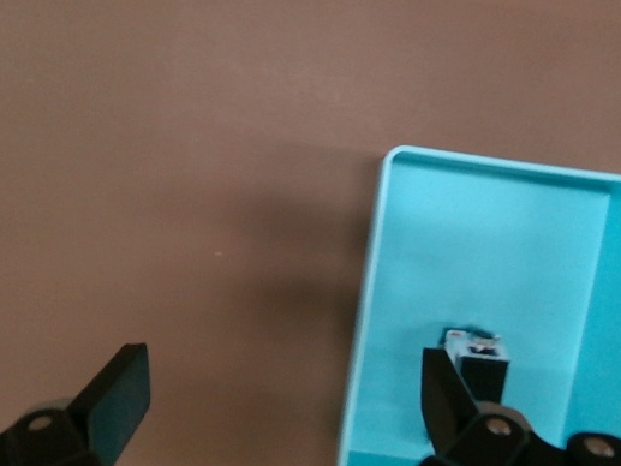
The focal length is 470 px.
Does the jeep @ column 476, row 344 appear on the left or right relative to the tool tip?
A. right
B. left
A. right
How far does the camera sit from the jeep @ column 476, row 344?
A. 90.6 cm
B. 42.1 cm
C. 195.3 cm
B. 42.1 cm
